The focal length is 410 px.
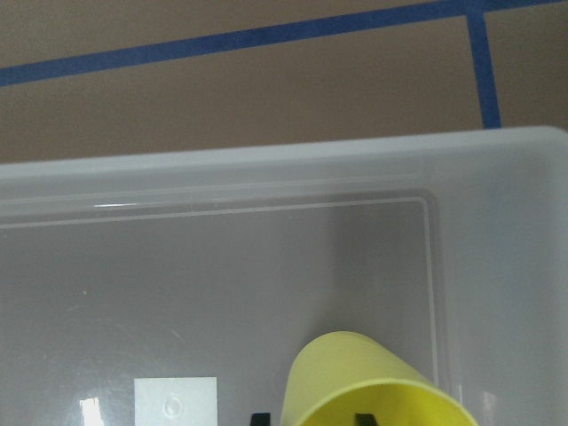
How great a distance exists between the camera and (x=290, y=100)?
0.232 metres

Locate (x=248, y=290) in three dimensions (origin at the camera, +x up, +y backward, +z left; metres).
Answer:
(-0.042, -0.229, 0.020)

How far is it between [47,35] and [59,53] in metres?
0.013

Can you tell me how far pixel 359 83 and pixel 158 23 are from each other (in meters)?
0.119

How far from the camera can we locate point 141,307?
0.754ft

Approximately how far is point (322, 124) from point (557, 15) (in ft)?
0.482

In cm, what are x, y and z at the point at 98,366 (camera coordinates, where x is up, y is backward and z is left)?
(-8.4, -22.9, 10.3)

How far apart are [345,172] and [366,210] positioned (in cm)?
2.4

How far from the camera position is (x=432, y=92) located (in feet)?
0.760

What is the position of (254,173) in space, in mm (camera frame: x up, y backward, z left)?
(23, -229, 17)

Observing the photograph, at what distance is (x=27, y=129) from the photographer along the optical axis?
23.3 centimetres

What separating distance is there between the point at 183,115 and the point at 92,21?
0.244 feet

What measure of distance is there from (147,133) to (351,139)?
0.375ft

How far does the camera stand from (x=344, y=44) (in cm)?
23.2

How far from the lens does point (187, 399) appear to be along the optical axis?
9.00 inches

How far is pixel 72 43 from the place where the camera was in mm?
233

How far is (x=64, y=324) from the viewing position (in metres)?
0.230

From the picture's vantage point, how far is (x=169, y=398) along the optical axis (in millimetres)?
229
